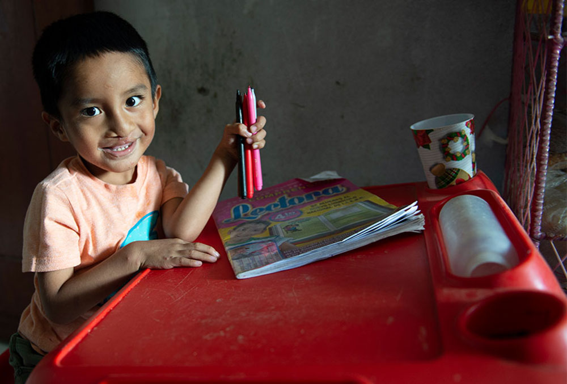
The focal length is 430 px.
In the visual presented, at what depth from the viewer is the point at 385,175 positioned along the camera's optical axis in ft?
4.15

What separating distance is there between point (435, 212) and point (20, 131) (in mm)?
1378

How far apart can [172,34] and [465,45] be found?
844 millimetres

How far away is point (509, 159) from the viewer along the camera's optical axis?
110cm

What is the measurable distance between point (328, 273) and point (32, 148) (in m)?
1.29

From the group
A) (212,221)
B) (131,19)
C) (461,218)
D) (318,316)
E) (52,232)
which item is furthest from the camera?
(131,19)

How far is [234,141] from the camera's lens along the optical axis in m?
0.85

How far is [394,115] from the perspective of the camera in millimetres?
1208

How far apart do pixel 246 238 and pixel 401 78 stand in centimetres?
67

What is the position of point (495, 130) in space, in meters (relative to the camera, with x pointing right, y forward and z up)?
(0.55, 1.13, 0.16)

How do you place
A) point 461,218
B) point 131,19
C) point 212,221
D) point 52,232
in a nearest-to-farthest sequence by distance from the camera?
point 461,218
point 52,232
point 212,221
point 131,19

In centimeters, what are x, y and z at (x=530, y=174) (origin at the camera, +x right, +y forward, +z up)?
(49, 87, 4)

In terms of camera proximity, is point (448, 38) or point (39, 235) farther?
point (448, 38)

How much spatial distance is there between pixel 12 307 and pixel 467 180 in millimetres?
1659

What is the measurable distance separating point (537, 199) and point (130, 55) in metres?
0.80

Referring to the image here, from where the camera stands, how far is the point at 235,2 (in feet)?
4.13

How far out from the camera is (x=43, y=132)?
1.44 m

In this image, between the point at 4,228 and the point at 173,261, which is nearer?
the point at 173,261

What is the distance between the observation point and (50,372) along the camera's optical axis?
1.45 ft

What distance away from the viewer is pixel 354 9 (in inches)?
45.8

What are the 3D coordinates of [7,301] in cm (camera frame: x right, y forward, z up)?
(-105, 165, -42)

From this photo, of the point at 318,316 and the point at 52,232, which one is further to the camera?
the point at 52,232

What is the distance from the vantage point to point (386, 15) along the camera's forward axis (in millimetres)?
1144
